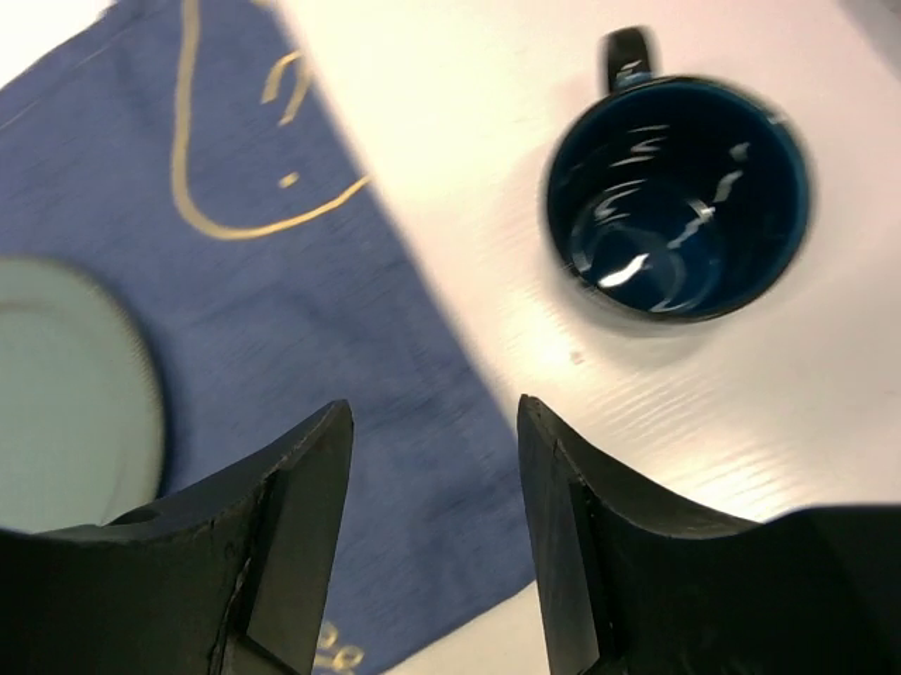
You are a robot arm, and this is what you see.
| the dark blue mug side relative to gripper (left/right) | Right. |
| the cloth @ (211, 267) lateral displacement relative to the gripper | Left: 13 cm. |
| forward reach from fingertips to the cloth | 15 cm. |
| fingertips to the dark blue mug along approach axis | 13 cm. |
